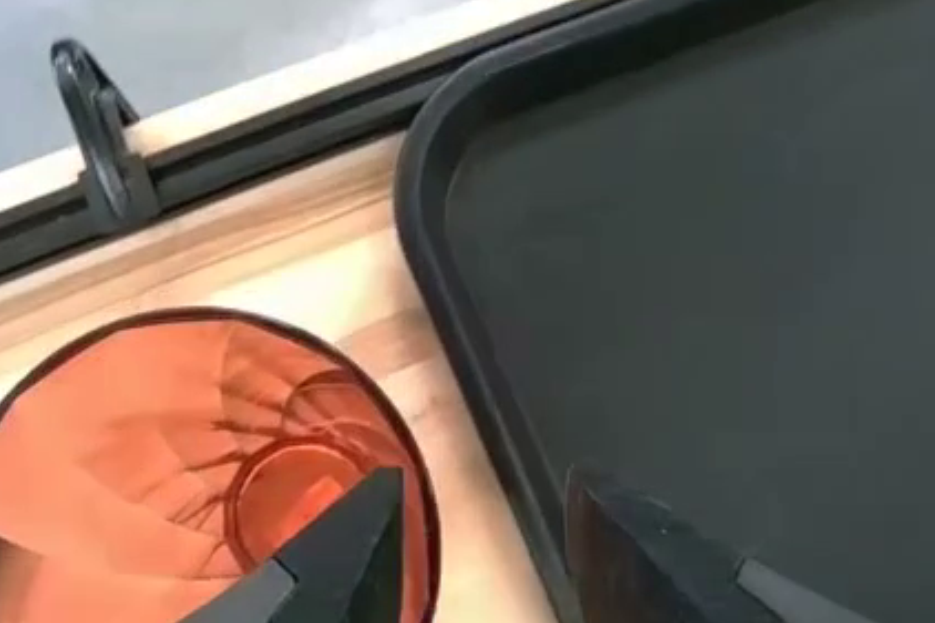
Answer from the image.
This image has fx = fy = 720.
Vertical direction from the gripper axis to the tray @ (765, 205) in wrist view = Up
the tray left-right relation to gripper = Right
